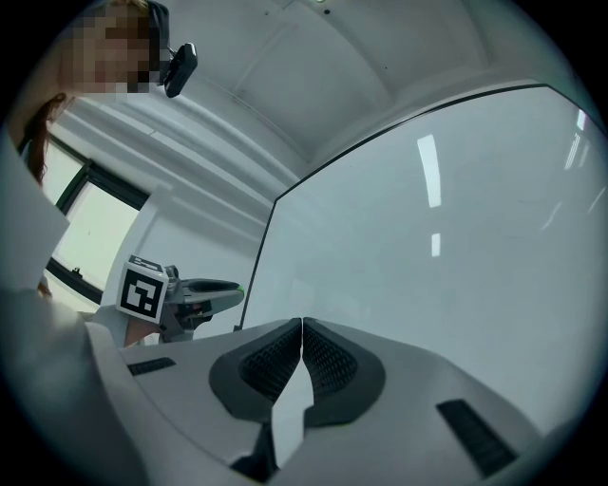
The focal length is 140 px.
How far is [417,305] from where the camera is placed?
15.2 cm

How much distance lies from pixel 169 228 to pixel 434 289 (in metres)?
1.27

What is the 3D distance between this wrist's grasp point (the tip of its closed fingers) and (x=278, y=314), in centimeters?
26.5

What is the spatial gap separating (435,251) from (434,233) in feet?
0.09

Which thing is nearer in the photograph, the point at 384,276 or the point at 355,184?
the point at 384,276

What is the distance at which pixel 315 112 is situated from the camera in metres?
1.48

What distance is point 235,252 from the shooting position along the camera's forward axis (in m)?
1.08

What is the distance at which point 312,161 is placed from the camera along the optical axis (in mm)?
1859

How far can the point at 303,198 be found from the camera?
19.65 inches

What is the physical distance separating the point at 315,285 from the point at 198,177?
50.48 inches

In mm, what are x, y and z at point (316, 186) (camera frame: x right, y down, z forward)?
(47, -199, 469)

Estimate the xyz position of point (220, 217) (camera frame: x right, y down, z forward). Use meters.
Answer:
(-0.663, -0.217, 1.061)

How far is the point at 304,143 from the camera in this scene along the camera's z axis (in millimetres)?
1880

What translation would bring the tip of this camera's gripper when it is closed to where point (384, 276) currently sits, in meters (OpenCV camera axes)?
(0.133, -0.003, 0.096)

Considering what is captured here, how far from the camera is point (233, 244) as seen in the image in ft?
3.56

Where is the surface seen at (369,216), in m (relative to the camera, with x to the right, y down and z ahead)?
(0.131, -0.055, 0.268)

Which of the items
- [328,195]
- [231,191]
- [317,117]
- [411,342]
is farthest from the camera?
[317,117]

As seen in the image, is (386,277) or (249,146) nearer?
(386,277)

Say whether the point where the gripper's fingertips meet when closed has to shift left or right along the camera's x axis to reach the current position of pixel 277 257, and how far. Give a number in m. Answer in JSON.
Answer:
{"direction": "left", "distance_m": 0.072}

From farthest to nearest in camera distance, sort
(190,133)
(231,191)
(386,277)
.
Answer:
(231,191)
(190,133)
(386,277)

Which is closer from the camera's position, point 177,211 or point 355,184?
point 355,184

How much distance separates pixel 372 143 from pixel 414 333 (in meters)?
0.47

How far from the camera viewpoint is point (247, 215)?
1.22 meters

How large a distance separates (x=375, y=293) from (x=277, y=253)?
325mm

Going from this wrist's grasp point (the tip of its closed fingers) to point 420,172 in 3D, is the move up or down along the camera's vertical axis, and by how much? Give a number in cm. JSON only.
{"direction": "up", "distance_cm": 19.3}

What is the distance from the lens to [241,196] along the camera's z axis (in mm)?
1159

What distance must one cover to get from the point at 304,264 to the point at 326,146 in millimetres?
2031
